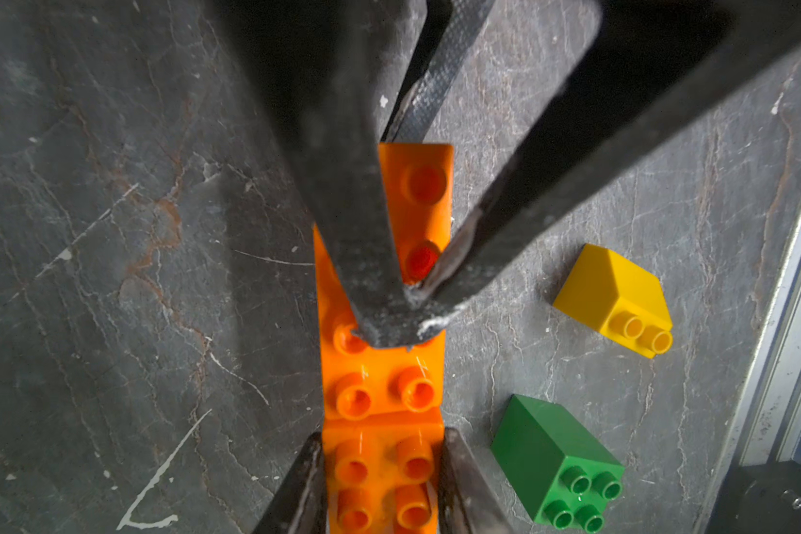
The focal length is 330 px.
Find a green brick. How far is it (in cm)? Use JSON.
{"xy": [563, 472], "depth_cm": 12.9}
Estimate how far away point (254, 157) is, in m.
0.12
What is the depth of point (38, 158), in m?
0.11
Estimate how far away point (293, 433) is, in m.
0.15
